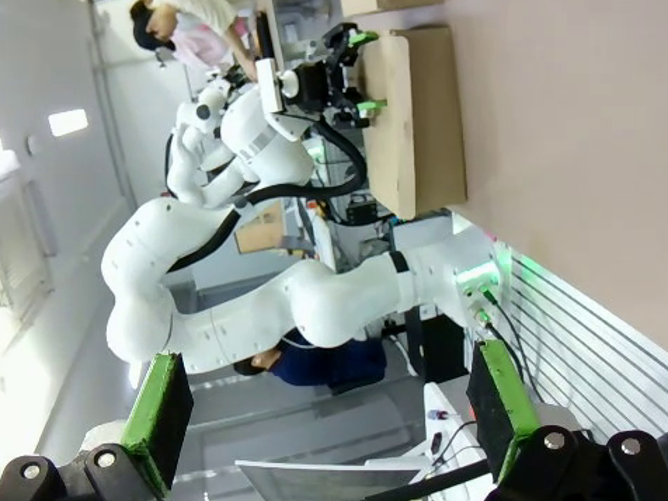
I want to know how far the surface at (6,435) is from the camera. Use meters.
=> It's roughly 2.058 m from the lens.
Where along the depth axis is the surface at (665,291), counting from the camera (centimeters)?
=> Maybe 35.2 cm.
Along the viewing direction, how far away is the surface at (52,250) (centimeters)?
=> Around 315.3 cm.
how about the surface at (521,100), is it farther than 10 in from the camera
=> Yes.
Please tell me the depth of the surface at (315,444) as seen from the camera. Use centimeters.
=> 400.2 cm.
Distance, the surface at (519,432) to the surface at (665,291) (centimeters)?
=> I get 33.6 cm.
